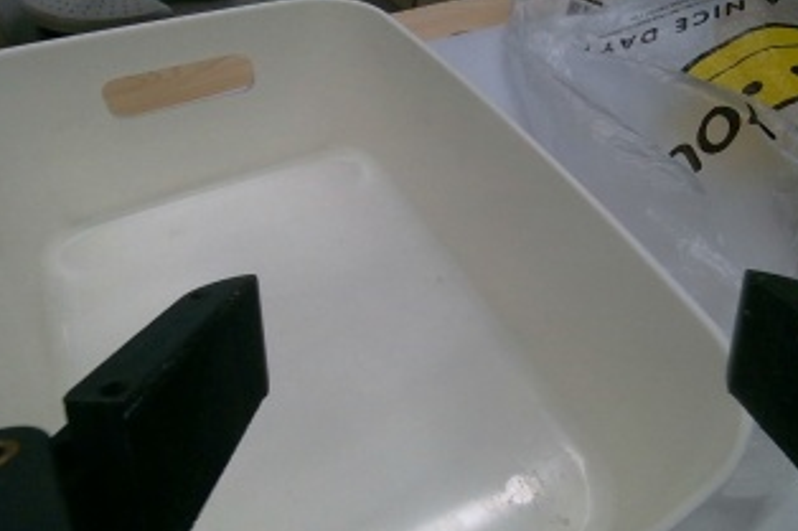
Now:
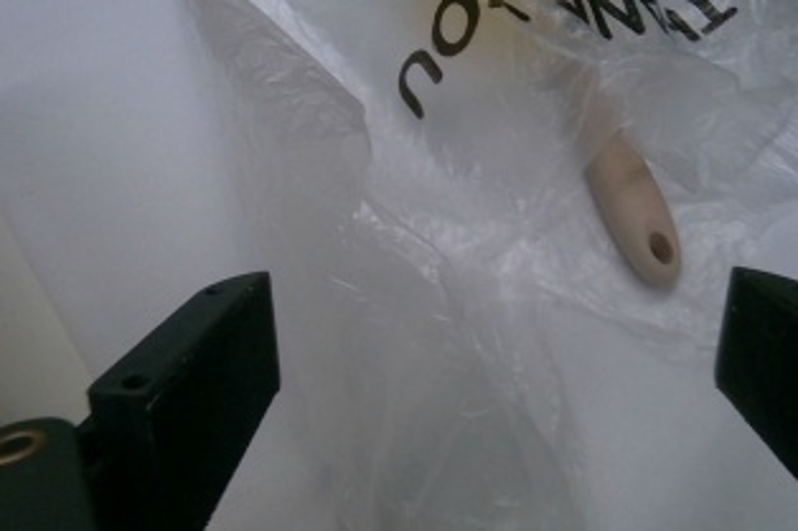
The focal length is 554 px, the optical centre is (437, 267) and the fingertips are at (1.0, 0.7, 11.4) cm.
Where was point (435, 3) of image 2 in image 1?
[704, 112]
